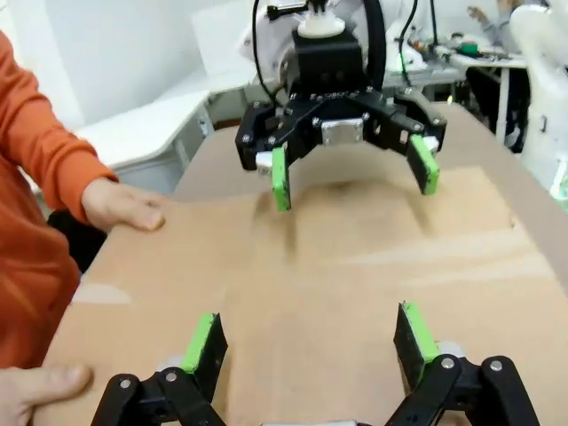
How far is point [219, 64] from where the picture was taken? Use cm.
179.2 centimetres from the camera.
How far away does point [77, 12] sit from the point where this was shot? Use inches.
Maybe 47.4 inches.
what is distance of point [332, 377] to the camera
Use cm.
13.9 centimetres, roughly.
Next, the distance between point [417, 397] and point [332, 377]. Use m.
They're about 0.070 metres apart.
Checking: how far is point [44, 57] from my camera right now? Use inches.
I'd say 44.5 inches.
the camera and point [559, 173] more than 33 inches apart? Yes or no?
No
